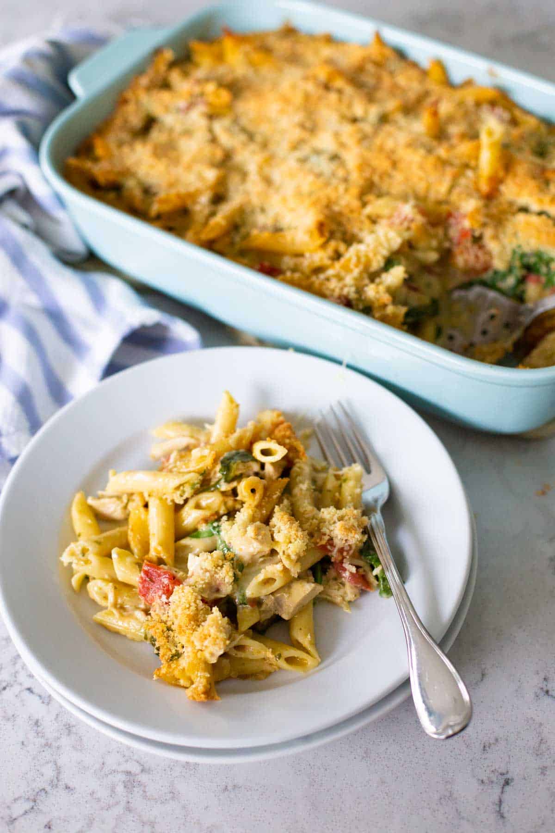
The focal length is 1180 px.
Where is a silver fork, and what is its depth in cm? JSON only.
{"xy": [422, 649], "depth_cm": 55.0}
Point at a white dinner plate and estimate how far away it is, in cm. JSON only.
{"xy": [277, 746], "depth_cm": 54.7}
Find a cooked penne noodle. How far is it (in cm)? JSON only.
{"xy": [154, 484], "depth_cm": 63.4}
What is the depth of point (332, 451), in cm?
65.8
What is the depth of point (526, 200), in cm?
72.8
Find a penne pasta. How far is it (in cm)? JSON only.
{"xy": [223, 549], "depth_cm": 59.8}
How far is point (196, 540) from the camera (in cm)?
61.4
